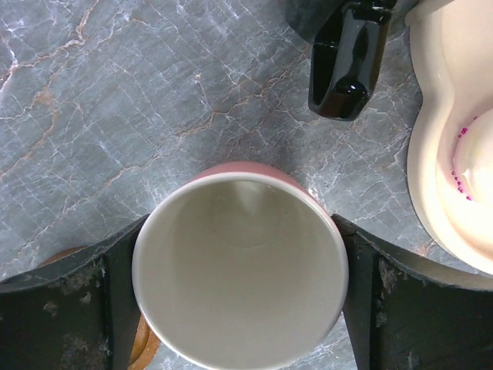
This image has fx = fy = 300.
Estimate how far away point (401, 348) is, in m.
0.08
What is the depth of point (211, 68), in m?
0.20
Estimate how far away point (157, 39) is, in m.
0.20
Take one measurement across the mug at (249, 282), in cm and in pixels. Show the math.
Physical size ≈ 7.8 cm
Opposite edges: (166, 198), (314, 347)
Size in the image = √((314 - 166)² + (347 - 198)²) = 210 px
